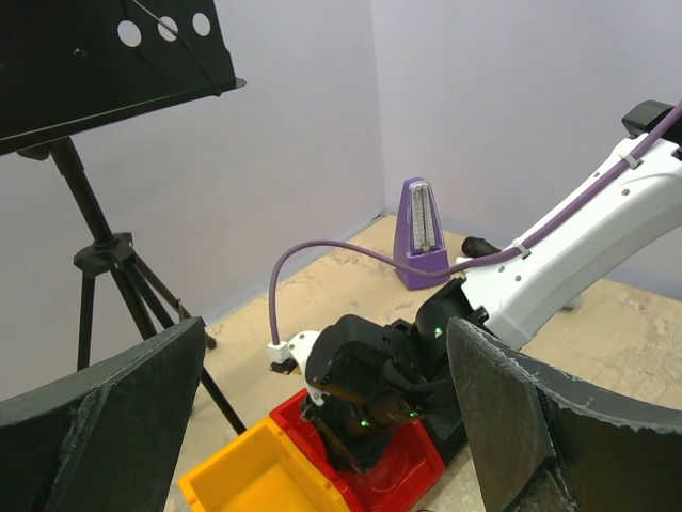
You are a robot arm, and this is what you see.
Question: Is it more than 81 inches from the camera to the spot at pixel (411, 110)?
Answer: nope

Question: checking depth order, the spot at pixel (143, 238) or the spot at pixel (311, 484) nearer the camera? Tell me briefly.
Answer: The spot at pixel (311, 484), I think.

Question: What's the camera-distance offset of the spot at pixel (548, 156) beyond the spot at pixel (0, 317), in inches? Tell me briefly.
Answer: About 7.8 inches.

